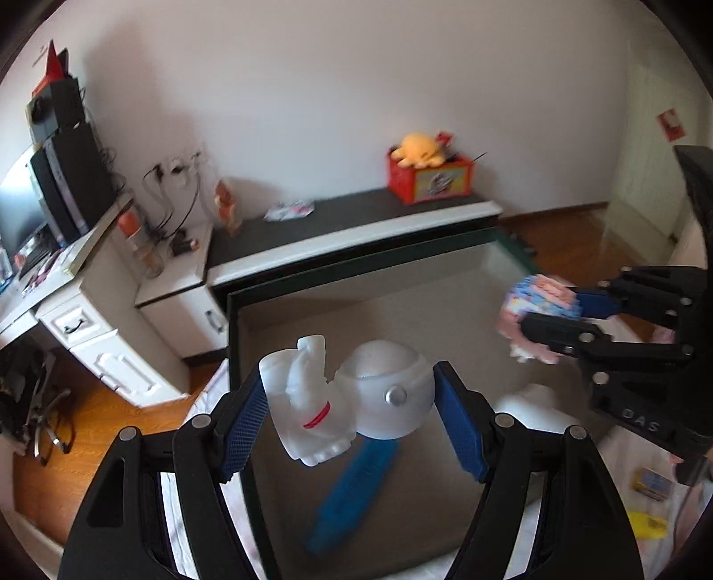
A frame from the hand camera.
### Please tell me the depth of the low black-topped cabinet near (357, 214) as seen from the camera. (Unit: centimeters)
102.7

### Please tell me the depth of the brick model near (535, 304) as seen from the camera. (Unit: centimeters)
13.0

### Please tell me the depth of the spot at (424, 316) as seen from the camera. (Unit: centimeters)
26.0

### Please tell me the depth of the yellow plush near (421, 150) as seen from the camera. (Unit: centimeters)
92.6

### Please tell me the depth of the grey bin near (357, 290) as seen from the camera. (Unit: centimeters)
26.6

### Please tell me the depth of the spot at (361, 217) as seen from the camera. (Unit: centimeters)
101.3

